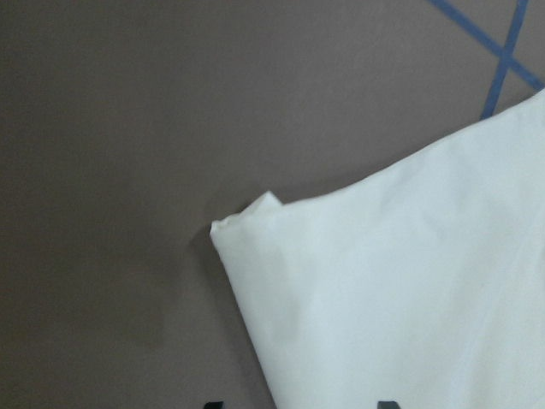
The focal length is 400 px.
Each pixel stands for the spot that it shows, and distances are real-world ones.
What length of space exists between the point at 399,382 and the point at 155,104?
212 mm

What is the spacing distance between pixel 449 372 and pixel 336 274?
4.21 inches

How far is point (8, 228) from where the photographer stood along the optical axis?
0.170 metres

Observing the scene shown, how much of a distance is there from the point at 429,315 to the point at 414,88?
14.5 cm

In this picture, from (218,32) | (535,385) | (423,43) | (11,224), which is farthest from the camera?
(535,385)

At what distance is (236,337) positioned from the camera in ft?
0.676

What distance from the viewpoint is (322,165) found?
22.9 centimetres

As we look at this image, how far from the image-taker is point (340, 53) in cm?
23.8

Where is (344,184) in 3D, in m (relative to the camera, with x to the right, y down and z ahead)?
(0.042, -0.012, 0.234)

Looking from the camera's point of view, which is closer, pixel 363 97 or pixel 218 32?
pixel 218 32

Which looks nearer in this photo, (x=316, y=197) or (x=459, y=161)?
(x=316, y=197)

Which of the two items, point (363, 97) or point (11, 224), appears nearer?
point (11, 224)

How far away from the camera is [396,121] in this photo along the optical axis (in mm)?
250

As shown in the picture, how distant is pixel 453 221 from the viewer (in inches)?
10.21

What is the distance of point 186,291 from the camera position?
199mm

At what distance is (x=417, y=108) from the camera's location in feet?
0.841

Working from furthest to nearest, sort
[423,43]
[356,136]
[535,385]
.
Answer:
[535,385]
[423,43]
[356,136]

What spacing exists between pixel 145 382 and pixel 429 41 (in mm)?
264

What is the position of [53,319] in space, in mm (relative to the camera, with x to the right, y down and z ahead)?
(-97, 51, 176)

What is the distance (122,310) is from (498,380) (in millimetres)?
252

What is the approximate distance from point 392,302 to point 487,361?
92mm

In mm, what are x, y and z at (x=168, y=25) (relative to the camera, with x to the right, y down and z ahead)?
(-52, -90, 199)

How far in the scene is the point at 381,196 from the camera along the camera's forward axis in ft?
0.793
